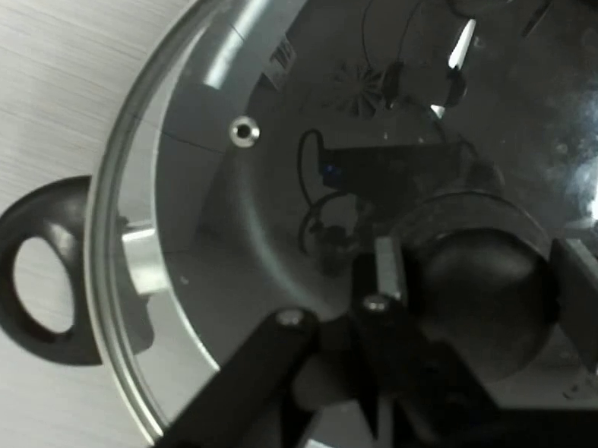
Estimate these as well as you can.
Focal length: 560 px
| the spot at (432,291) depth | 0.156 metres |
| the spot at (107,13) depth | 0.331 metres |
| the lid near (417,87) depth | 0.205 metres |
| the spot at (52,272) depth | 0.372 metres |
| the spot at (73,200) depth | 0.245 metres |
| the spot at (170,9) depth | 0.326 metres |
